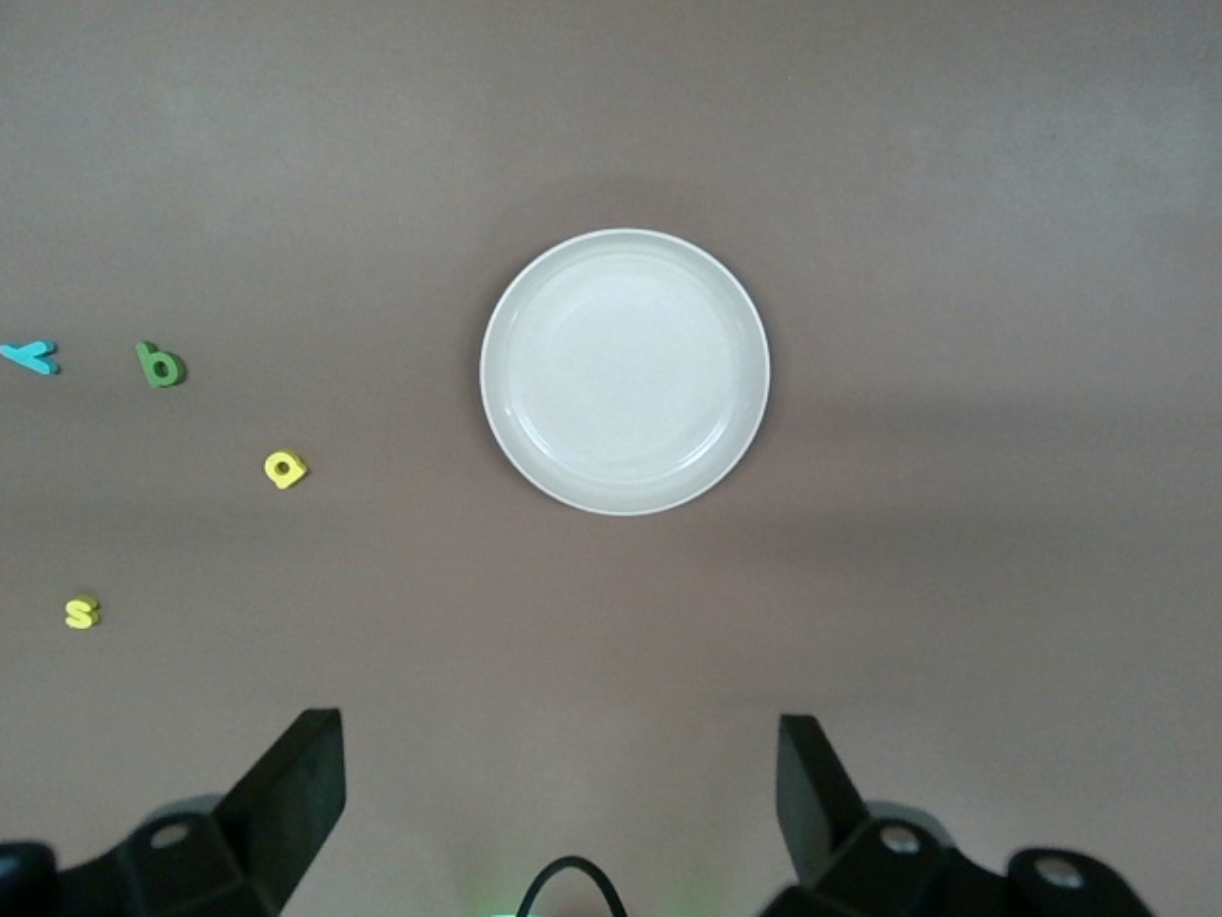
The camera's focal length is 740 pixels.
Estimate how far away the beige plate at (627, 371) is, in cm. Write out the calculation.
Actual span ≈ 19.9 cm
Opposite edges: (480, 372), (770, 372)
Span in pixels = 770 - 480 = 290 px
Depth = focal length * actual span / span in pixels = 740 * 19.9 / 290 = 50.8 cm
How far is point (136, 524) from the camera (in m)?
0.562
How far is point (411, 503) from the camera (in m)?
0.558
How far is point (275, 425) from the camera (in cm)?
54.0
